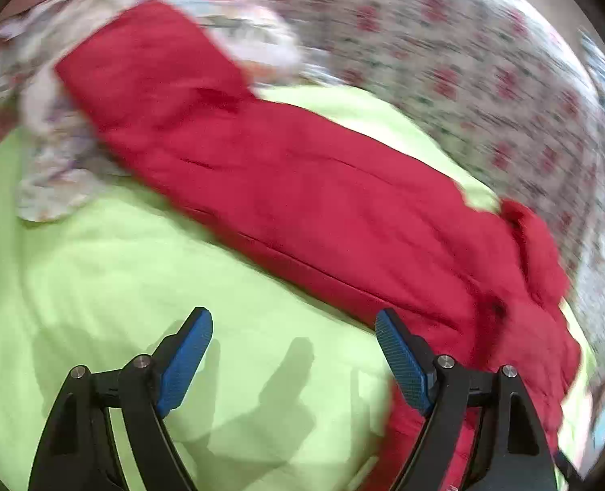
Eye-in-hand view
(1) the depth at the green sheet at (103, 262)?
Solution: 12.7 cm
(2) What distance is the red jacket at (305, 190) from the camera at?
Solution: 16.9 cm
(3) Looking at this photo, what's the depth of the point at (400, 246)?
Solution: 16.5 cm
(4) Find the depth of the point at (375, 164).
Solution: 19.7 cm
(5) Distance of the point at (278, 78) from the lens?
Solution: 25.0 cm
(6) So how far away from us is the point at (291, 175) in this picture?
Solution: 17.3 cm
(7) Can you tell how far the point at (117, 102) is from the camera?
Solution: 11.1 cm
